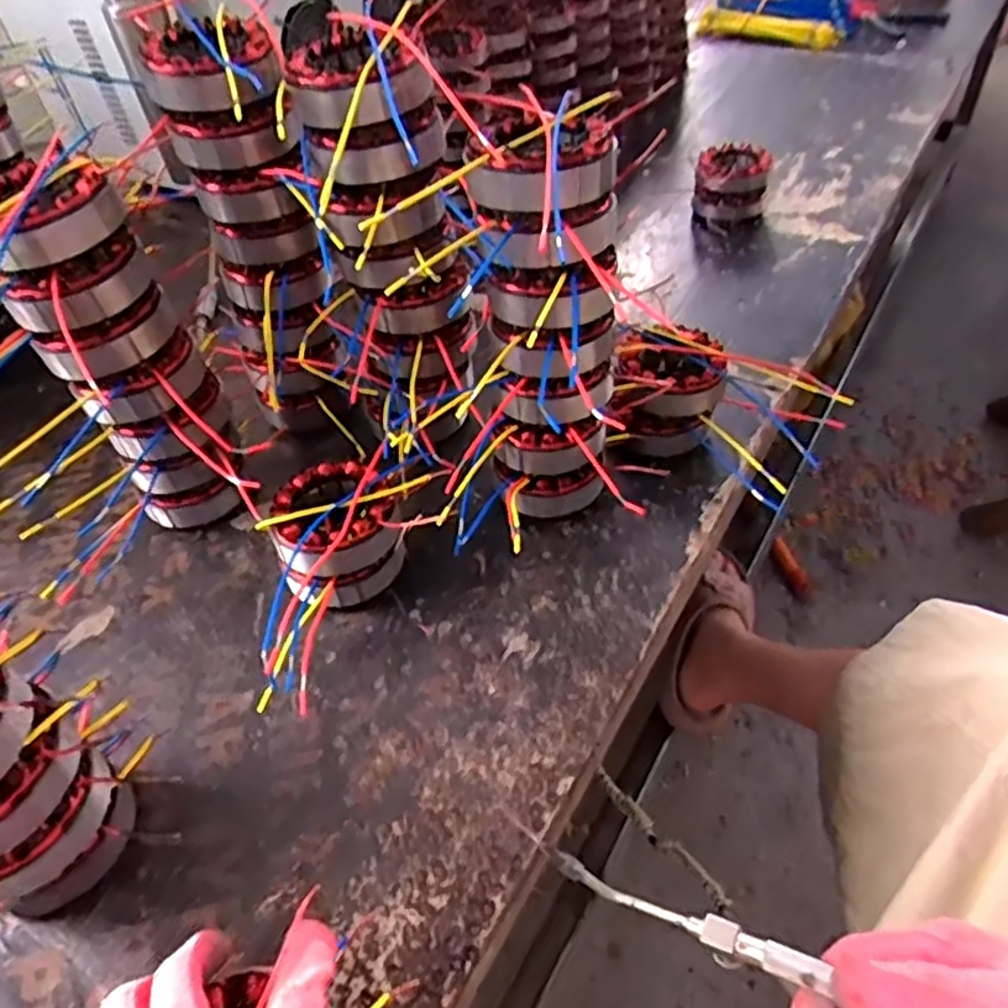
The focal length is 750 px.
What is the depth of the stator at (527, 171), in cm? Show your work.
Opposite edges: (465, 155), (617, 155)
Actual size ≈ 8.8 cm
Size in the image = 617 − 465 = 152 px
Depth = focal length × actual size ÷ size in the image = 750 × 8.8 ÷ 152 = 43.4 cm
